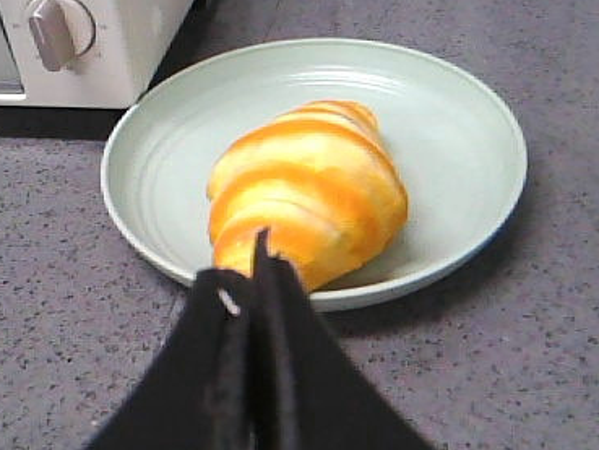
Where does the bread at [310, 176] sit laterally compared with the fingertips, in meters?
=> For the bread at [310, 176]: 0.025 m to the right.
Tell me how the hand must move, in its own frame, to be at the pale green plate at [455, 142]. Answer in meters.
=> The fingertips will meet the pale green plate at [455, 142] after a gripper-frame move of 0.105 m to the right, 0.083 m down and 0.266 m forward.
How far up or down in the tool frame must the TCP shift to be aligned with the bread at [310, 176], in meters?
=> In the gripper's own frame, the vertical correction needed to align with the bread at [310, 176] is 0.059 m down.
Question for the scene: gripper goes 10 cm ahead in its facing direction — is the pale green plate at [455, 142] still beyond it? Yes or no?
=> yes
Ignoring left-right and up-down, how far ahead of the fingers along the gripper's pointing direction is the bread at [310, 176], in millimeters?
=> Roughly 176 mm ahead of the tips.
